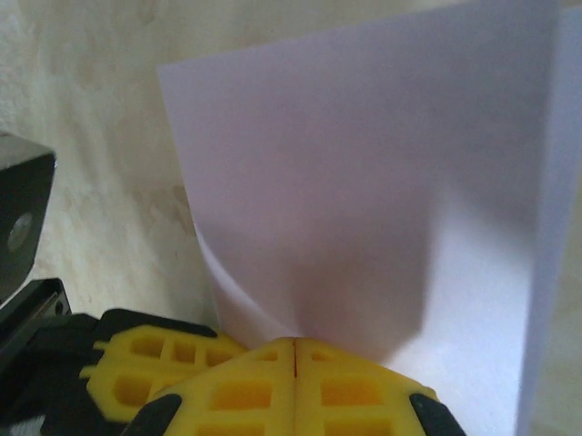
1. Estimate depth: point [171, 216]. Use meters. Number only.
0.154
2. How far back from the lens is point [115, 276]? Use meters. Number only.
0.204
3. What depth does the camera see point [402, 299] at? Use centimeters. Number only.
9.0
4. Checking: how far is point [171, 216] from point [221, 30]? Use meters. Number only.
0.077
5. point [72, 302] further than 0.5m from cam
no
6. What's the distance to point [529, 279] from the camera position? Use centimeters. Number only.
7.1
